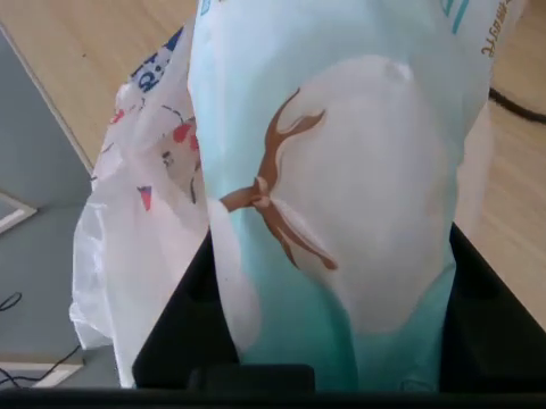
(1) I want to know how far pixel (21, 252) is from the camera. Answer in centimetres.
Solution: About 126.3 cm
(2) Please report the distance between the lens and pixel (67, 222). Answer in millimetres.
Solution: About 1282 mm
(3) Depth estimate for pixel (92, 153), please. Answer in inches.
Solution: About 14.4 in
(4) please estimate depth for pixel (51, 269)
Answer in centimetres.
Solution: About 121.8 cm
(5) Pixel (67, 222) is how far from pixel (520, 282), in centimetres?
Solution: About 136.1 cm
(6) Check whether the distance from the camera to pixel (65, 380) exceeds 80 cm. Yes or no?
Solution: Yes
